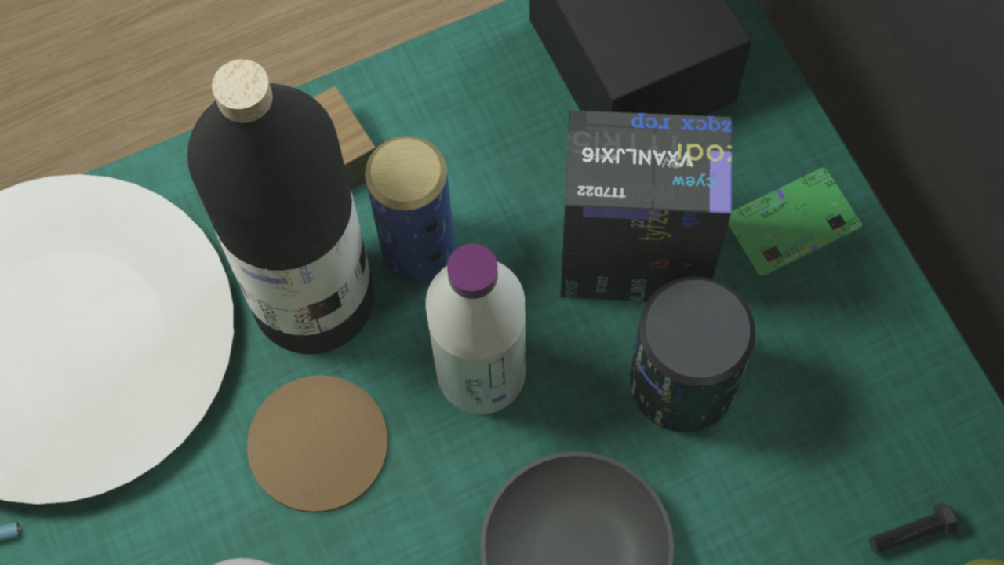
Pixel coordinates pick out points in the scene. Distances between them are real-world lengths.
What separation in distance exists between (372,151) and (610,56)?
0.597 feet

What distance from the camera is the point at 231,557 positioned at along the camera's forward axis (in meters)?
1.080

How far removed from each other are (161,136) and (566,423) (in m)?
1.263

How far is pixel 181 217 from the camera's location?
1150mm

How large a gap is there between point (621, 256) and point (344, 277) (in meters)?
0.184

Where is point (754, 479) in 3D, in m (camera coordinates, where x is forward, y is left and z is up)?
(1.094, -0.172, -0.134)

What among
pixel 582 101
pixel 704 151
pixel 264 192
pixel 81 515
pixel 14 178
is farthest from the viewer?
pixel 14 178

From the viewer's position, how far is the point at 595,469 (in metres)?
1.079

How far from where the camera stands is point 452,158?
118.8cm

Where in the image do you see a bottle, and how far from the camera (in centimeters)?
(478,330), 98.0 centimeters

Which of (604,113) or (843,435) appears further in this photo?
(843,435)

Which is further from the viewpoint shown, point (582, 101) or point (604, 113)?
point (582, 101)

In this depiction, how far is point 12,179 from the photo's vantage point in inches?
86.77

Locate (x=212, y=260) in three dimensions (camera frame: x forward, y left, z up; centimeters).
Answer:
(113.7, 20.5, 1.5)

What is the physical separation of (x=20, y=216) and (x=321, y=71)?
1131 millimetres

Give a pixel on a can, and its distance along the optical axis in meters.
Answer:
(691, 353), 1.012 meters

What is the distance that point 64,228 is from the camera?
116.2 centimetres

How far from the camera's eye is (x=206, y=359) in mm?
1115

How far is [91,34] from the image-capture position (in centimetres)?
228.8
